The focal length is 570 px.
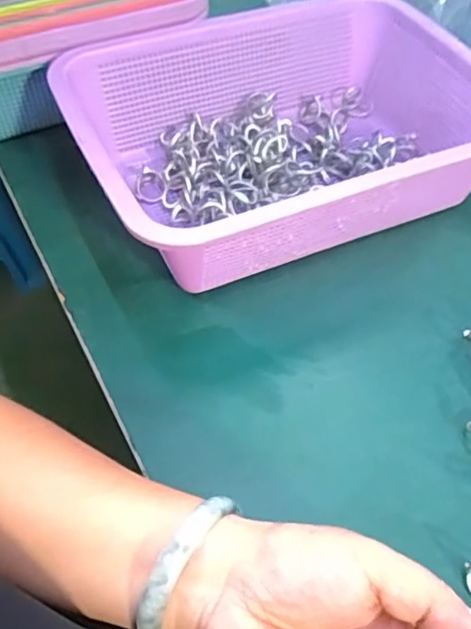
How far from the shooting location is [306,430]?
33.7cm

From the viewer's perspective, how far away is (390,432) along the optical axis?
0.33 metres

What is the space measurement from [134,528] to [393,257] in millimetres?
293

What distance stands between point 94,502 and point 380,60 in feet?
1.52

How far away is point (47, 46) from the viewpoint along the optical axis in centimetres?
44.7

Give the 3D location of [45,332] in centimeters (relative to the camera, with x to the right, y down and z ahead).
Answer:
(-47.0, 5.1, 143.6)

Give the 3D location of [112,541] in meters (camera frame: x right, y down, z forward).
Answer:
(-0.051, 0.093, 0.226)

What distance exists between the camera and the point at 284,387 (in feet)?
1.17

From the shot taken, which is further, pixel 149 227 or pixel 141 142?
pixel 141 142

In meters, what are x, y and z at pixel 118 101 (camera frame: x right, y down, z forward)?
(-0.091, -0.165, 0.478)

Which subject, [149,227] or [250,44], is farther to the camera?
[250,44]

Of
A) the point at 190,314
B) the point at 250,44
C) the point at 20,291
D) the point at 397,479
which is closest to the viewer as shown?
the point at 397,479

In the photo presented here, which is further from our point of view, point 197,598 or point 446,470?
point 446,470

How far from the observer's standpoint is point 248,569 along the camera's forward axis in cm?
20.7

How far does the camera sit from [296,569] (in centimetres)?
20.0

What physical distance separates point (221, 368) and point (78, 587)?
169 mm

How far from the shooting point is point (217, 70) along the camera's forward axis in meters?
0.50

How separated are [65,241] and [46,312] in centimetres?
103.0

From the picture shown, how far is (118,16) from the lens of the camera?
0.46m

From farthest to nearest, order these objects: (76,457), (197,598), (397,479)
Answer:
(397,479) > (76,457) > (197,598)

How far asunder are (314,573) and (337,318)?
8.59 inches

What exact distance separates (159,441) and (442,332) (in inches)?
8.06

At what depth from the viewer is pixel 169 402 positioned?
34.7 cm
